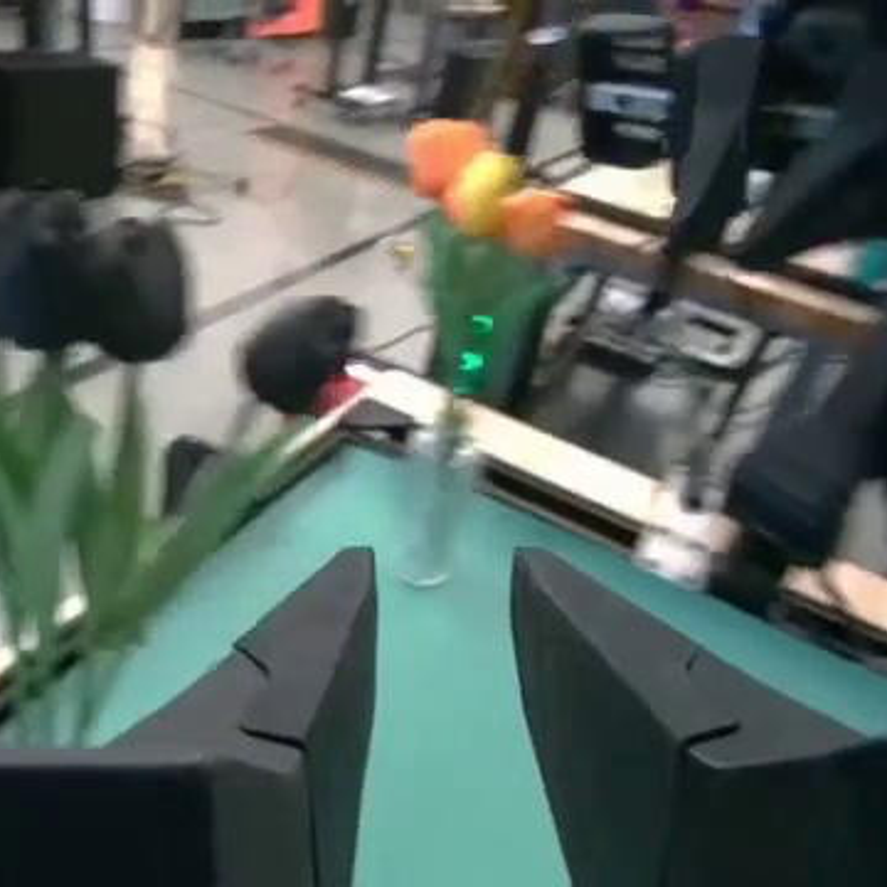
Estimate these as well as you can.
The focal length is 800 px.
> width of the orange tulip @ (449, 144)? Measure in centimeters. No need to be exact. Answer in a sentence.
The orange tulip @ (449, 144) measures 4 centimetres across.
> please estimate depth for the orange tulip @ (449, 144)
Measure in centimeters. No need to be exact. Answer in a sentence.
Relative to the camera, the orange tulip @ (449, 144) sits at a depth of 47 centimetres.
